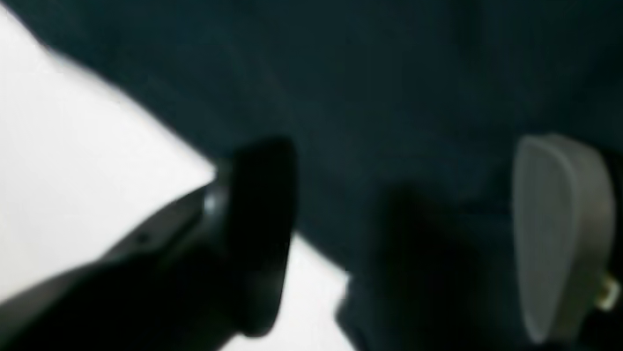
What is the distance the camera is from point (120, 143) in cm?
21.4

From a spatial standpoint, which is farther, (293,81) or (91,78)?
(91,78)

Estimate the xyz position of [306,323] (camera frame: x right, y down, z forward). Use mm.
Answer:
(-1, 52, 170)

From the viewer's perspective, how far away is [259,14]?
0.153 meters

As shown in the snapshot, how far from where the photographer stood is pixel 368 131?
0.137 m

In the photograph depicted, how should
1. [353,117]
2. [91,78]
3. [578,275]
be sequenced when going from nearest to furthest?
1. [578,275]
2. [353,117]
3. [91,78]

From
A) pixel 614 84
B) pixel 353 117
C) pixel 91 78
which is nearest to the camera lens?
pixel 614 84

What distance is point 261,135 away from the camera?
164 mm

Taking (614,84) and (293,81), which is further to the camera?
(293,81)

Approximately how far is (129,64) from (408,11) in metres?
0.117

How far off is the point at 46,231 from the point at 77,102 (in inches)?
3.48

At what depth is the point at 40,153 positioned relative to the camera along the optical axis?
0.260m

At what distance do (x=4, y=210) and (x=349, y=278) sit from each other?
236mm

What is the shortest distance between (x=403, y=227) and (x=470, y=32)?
0.172 ft

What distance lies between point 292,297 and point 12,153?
0.612 ft

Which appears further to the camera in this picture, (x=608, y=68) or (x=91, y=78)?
(x=91, y=78)

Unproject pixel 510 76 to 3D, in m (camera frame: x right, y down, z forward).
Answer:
(0.049, -0.025, 0.112)

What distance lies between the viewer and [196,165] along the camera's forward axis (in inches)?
7.34

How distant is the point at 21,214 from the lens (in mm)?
294

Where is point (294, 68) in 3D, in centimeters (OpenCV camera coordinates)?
(-0.4, -3.2, 15.0)

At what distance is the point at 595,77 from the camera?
0.328 feet

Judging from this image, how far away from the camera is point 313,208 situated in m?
0.155

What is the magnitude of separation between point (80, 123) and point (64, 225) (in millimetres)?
62
